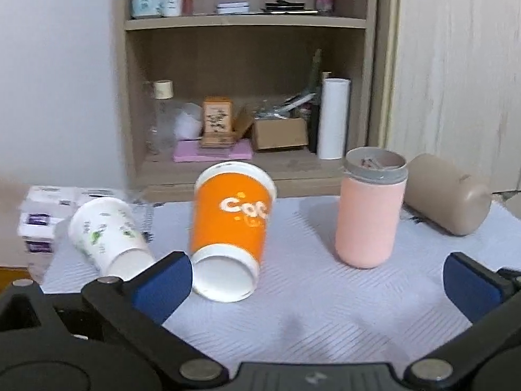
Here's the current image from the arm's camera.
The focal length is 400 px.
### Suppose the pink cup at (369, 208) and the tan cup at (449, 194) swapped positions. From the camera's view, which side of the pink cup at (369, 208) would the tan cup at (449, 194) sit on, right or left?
left

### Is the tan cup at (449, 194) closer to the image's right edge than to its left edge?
yes

